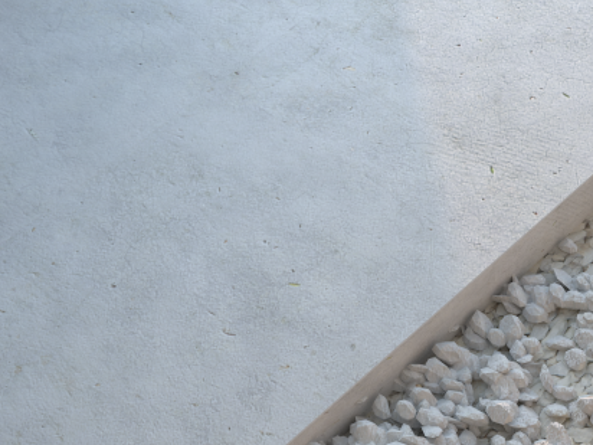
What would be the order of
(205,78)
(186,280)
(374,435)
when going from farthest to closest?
(205,78) → (186,280) → (374,435)

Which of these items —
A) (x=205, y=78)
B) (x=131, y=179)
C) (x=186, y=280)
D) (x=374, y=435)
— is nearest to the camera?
(x=374, y=435)

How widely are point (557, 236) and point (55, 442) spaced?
1035mm

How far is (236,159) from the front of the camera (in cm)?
262

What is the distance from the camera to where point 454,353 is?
2.30 metres

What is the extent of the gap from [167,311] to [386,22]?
0.86m

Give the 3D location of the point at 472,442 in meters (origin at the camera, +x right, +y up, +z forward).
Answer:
(0.31, -0.39, 2.21)

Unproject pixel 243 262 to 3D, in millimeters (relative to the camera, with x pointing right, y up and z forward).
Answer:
(-100, -78, 2433)

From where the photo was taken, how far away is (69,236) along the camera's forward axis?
2541 mm

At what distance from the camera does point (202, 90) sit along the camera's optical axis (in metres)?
2.77

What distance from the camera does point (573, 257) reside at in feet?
8.12

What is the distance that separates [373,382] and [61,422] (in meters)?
0.56

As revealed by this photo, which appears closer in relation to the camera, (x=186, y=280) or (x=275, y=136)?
(x=186, y=280)

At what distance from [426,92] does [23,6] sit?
0.99m

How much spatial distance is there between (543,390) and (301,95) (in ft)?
2.74

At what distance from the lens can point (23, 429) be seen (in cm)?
224

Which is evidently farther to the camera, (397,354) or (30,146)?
(30,146)

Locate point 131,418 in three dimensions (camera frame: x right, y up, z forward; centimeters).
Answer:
(-29, -34, 223)

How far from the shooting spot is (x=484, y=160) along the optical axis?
2.52 m

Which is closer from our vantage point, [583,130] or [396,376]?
[396,376]

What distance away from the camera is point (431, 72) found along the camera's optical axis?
8.88 ft

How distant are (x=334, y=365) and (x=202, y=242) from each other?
40cm

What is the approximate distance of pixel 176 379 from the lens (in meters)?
2.27
